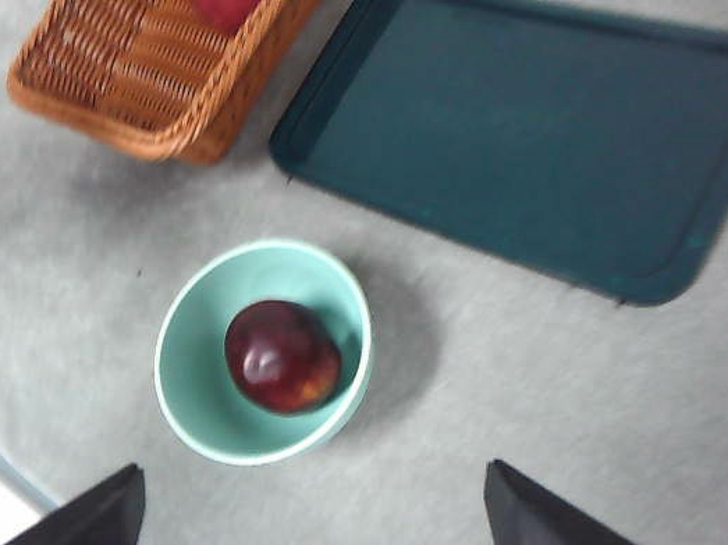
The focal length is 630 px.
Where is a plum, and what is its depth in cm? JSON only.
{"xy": [283, 356], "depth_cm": 31.3}
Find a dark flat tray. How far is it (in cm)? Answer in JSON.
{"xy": [526, 139], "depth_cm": 36.1}
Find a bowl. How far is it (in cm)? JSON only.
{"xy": [188, 364], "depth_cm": 35.6}
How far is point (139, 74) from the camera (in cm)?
48.8
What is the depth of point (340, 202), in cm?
39.6
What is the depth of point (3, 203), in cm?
50.7
